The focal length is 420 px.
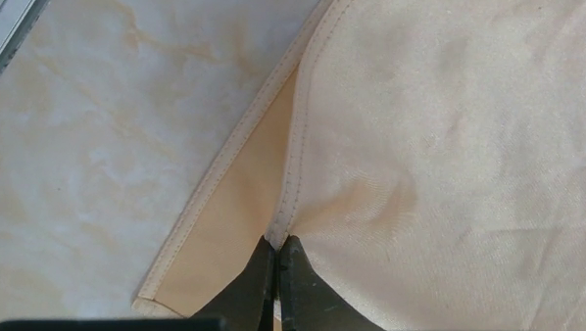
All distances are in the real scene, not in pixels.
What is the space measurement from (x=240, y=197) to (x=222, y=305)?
116mm

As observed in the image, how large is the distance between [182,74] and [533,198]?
0.174m

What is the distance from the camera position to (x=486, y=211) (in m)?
0.206

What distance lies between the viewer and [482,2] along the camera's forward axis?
183mm

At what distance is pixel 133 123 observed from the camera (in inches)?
7.35

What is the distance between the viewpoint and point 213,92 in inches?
7.34

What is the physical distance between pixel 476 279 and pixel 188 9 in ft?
0.615

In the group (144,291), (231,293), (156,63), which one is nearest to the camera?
(231,293)

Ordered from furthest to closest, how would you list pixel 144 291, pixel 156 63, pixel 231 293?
pixel 144 291 → pixel 156 63 → pixel 231 293

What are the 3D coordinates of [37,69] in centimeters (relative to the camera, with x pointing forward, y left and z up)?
(17.8, 10.8, 4.1)

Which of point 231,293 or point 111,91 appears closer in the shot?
point 231,293

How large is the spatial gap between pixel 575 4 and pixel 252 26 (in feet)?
0.450

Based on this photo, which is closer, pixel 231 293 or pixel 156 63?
pixel 231 293

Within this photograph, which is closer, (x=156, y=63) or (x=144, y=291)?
(x=156, y=63)

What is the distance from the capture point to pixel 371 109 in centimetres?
19.1

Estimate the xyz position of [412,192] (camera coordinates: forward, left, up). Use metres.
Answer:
(0.201, -0.056, -0.013)

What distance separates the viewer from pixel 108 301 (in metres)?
0.206

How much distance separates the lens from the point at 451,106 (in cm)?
19.4

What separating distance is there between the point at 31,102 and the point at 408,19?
0.542 ft

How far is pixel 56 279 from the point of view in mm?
201

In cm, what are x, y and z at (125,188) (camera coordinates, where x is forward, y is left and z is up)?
(19.3, 7.8, -1.1)

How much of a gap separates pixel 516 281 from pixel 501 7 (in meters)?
0.133

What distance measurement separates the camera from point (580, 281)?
21.8cm
